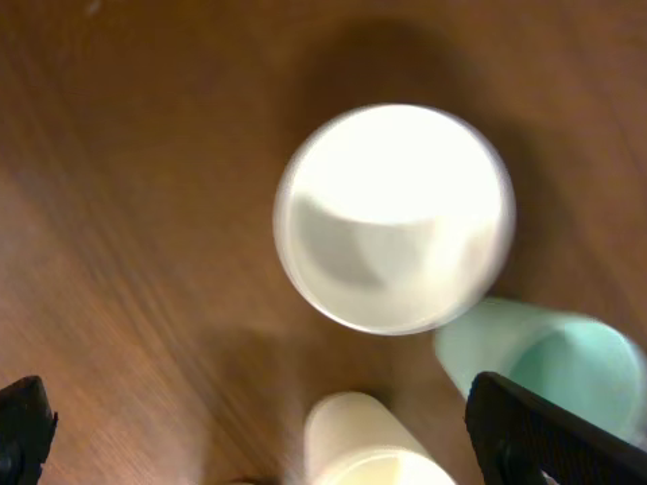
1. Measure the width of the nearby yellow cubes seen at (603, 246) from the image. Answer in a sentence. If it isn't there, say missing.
missing
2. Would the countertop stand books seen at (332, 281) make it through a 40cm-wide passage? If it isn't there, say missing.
missing
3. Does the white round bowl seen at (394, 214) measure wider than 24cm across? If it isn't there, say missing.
nope
